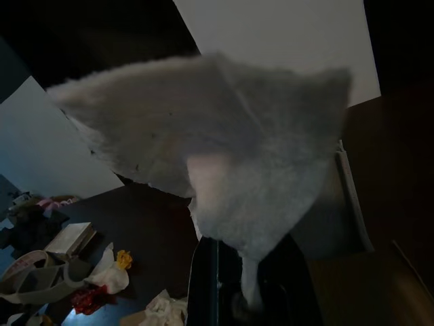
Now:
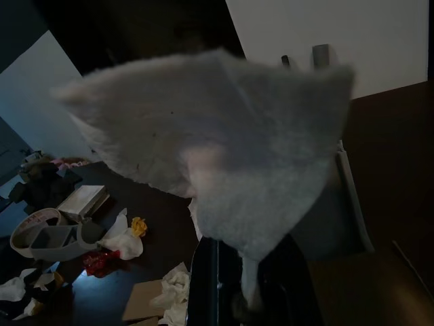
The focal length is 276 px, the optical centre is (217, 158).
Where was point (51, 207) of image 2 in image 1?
[39, 249]
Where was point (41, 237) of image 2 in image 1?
[28, 280]
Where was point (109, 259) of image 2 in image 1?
[96, 294]
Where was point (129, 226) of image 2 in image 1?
[115, 260]
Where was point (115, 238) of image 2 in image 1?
[102, 273]
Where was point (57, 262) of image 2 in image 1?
[46, 304]
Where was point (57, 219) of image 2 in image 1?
[44, 260]
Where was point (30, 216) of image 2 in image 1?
[17, 260]
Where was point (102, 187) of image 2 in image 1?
[89, 223]
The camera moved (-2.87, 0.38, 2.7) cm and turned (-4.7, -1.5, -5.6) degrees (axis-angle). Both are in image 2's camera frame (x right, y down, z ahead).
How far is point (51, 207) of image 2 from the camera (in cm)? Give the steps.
Same point in image 1: (39, 249)
Lens distortion: small
Corrected for the turn = (39, 249) rotated by (4.7, 1.5, 5.6) degrees = (46, 207)
Shift in x = 46 − 51 = -5 px, too small to triangulate
Depth by eye ≈ 56.1 cm
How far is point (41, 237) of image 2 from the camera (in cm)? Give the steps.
Same point in image 1: (28, 280)
Lens distortion: small
Corrected for the turn = (28, 280) rotated by (4.7, 1.5, 5.6) degrees = (34, 234)
Shift in x = 34 − 41 = -7 px, too small to triangulate
Depth by eye ≈ 46.3 cm
